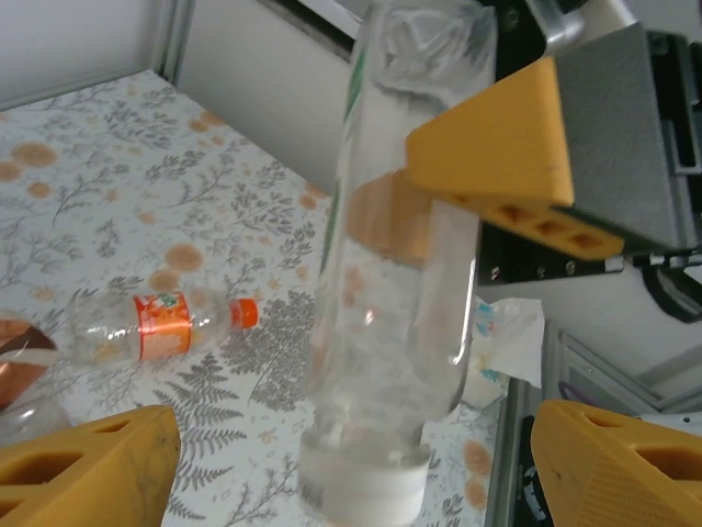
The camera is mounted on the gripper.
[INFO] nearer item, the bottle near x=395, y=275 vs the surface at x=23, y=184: the bottle near x=395, y=275
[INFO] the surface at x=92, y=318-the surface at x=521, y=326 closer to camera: the surface at x=92, y=318
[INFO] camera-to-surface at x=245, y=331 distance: 46.0 centimetres
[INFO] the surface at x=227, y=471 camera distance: 36.6 centimetres
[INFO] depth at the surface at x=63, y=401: 34.4 centimetres
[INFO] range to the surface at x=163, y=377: 39.2 centimetres
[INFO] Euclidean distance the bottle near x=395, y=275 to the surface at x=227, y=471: 32.1 centimetres
